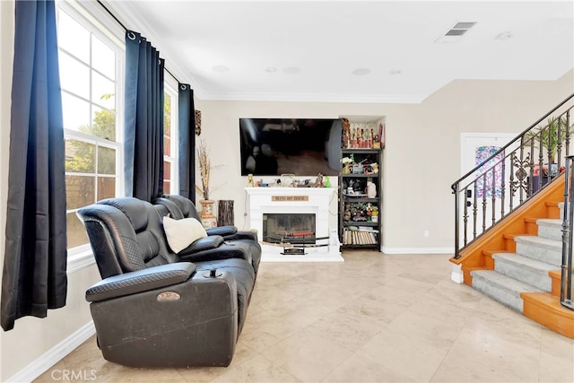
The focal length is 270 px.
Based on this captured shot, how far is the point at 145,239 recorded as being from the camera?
6.61 feet

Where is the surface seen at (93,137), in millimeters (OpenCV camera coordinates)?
(-1590, -443, 2199)

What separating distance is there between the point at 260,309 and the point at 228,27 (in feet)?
9.06

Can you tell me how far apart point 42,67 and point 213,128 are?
124 inches

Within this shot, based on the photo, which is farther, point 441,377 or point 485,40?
point 485,40

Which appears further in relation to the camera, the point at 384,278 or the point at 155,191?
the point at 384,278

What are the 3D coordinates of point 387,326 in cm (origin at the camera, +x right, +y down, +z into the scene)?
(79, 107, 211)

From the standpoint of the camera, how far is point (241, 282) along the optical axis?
6.26ft

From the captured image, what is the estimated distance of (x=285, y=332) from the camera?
2025 mm

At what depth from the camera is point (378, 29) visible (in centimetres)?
273

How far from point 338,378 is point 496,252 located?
2.57 metres

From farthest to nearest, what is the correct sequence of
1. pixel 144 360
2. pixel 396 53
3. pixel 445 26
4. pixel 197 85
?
pixel 197 85, pixel 396 53, pixel 445 26, pixel 144 360

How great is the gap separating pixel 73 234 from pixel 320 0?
284 centimetres

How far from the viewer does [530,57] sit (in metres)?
3.59

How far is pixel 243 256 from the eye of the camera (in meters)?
2.44

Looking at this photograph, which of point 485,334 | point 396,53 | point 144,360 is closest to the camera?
point 144,360

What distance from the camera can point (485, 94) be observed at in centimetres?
469

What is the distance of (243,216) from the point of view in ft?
15.1

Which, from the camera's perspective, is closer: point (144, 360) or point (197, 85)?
point (144, 360)

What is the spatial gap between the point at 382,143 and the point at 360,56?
1.87 metres

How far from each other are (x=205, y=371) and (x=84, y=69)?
2.42m

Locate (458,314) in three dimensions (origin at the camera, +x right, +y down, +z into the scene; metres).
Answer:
(1.50, 1.08, 2.34)

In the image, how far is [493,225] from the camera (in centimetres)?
322
